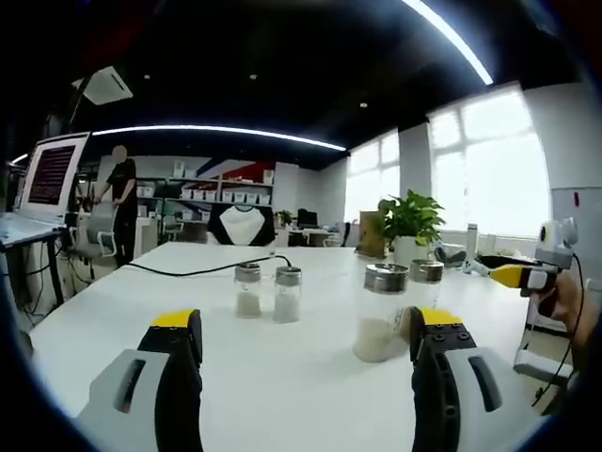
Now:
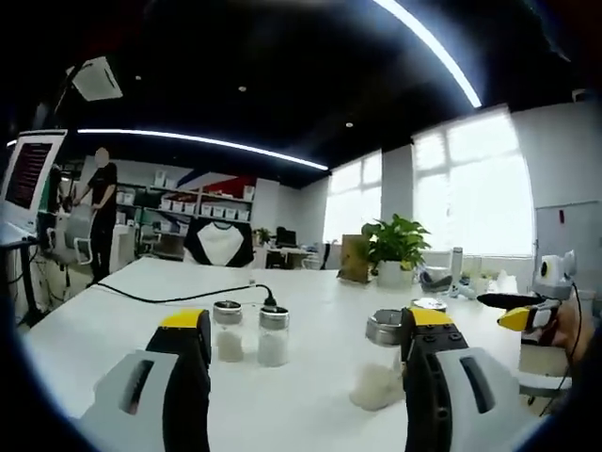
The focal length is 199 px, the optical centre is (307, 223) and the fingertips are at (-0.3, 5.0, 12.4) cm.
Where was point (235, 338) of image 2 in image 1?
[254, 298]
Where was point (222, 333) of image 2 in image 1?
[242, 294]
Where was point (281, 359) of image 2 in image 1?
[294, 316]
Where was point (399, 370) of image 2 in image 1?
[395, 323]
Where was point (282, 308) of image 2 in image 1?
[296, 268]
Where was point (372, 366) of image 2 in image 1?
[372, 320]
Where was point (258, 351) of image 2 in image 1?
[274, 310]
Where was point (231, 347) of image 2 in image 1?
[250, 306]
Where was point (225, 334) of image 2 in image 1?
[244, 295]
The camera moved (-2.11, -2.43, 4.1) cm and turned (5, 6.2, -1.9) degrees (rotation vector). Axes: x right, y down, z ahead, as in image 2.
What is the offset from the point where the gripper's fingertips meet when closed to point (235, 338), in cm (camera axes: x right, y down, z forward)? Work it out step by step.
Match in image 1: (254, 298)
Lens distortion: too large to triangulate
Estimated depth: about 23.9 cm
Right of the camera: about -10.3 cm
Down from the camera: about 16.5 cm
Offset = (right, down, depth) - fingertips = (-10.3, 16.5, 23.9) - (-0.3, 5.0, 12.4) = (-10.0, 11.5, 11.5) cm
Would the fingertips close on that exact spot? no
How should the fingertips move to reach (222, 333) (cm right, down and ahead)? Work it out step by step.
Match in image 1: (242, 294)
Lens distortion: too large to triangulate
Estimated depth: about 23.3 cm
Right of the camera: about -12.1 cm
Down from the camera: about 15.6 cm
Offset = (right, down, depth) - fingertips = (-12.1, 15.6, 23.3) - (-0.3, 5.0, 12.4) = (-11.8, 10.6, 10.9) cm
Would the fingertips close on that exact spot? no
